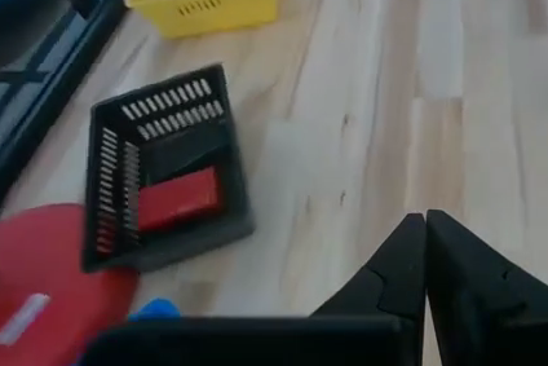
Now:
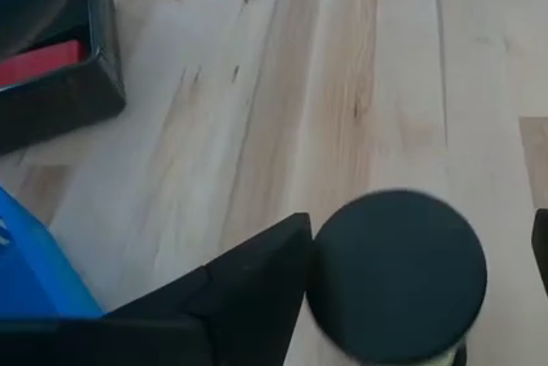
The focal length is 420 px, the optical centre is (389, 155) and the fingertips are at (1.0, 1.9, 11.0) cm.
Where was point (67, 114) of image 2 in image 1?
[214, 240]
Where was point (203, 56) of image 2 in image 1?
[313, 180]
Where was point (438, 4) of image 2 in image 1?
[517, 135]
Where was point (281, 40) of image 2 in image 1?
[379, 167]
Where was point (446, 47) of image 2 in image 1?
[526, 183]
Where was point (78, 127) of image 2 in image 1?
[218, 246]
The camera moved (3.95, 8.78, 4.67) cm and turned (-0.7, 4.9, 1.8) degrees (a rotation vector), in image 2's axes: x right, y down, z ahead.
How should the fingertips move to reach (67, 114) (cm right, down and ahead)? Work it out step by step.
Match in image 1: (214, 240)
Lens distortion: small
Corrected for the turn = (214, 240) rotated by (0.7, -4.9, -1.8) degrees = (174, 244)
Parallax in y = 244 - 114 = 130 px
Pixels from centre = 244 - 155 = 89 px
Depth = (focal length * move down - pixels from centre * move ahead) / parallax = (420 * 8.78 - 89 * 4.67) / 130 = (3687.6 - 415.63) / 130 = 3271.97 / 130 = 25.2 cm
Right of the camera ≈ -19.5 cm
Down from the camera ≈ -2.5 cm
Offset = (right, down, depth) - fingertips = (-19.5, -2.5, 25.2) - (1.0, 1.9, 11.0) = (-20.5, -4.4, 14.2) cm
Between the fingers? no
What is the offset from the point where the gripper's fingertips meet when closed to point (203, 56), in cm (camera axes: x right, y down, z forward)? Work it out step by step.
Match in image 1: (313, 180)
Lens distortion: small
Corrected for the turn = (313, 180) rotated by (0.7, -4.9, -1.8) degrees = (276, 178)
Parallax in y = 178 - 56 = 122 px
Pixels from centre = 178 - 155 = 23 px
Depth = (focal length * move down - pixels from centre * move ahead) / parallax = (420 * 8.78 - 23 * 4.67) / 122 = (3687.6 - 107.41) / 122 = 3580.19 / 122 = 29.3 cm
Right of the camera = (x - centre x) * depth / focal length = (203 - 389) * 29.3 / 420 = -13.0 cm
Down from the camera = (y - centre y) * depth / focal length = (56 - 155) * 29.3 / 420 = -6.9 cm
Offset = (right, down, depth) - fingertips = (-13.0, -6.9, 29.3) - (1.0, 1.9, 11.0) = (-14.0, -8.8, 18.3) cm
Between the fingers? no
